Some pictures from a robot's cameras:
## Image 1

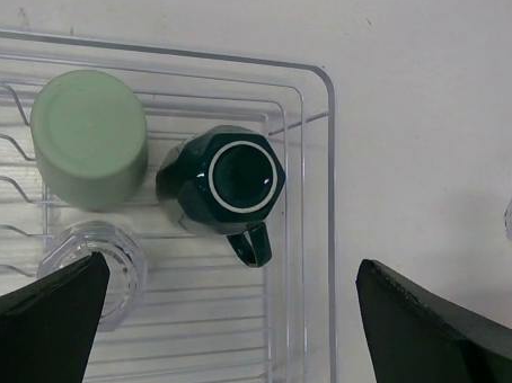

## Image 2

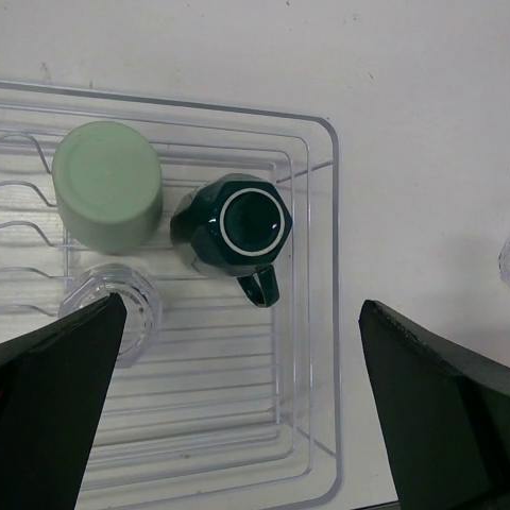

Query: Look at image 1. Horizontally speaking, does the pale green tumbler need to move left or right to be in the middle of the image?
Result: Right.
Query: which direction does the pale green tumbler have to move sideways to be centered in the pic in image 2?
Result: Right.
